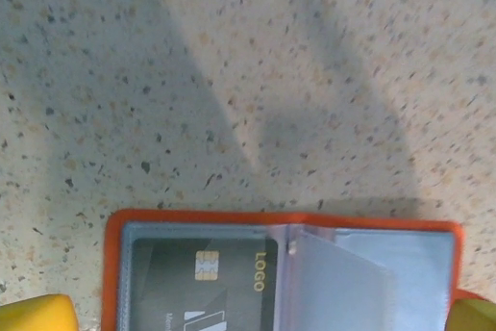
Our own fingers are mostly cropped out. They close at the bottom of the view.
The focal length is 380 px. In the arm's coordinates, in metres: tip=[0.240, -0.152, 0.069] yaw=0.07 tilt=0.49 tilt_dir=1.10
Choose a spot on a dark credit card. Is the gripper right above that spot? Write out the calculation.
Dark credit card: at (202, 292)
Spot straight below the gripper: (224, 260)
Error right in the image ≈ -0.009 m
Error up in the image ≈ -0.011 m
Image right, in the arm's axes = (cos(yaw), sin(yaw)) = (cos(0.07), sin(0.07)) = (0.998, 0.070)
Image up, in the arm's axes = (-sin(yaw), cos(yaw)) = (-0.070, 0.998)
Move = error right · image right + error up · image up = -0.009 · (0.998, 0.070) + (-0.011) · (-0.070, 0.998) = (-0.008, -0.012) m
Goal = tip + move = (0.240, -0.152) + (-0.008, -0.012) = (0.232, -0.164) m
Distance to move = √((-0.008)² + (-0.012)²) = 0.014 m
Lined up (within 0.02 m)? 0.014 < 0.02, so yes
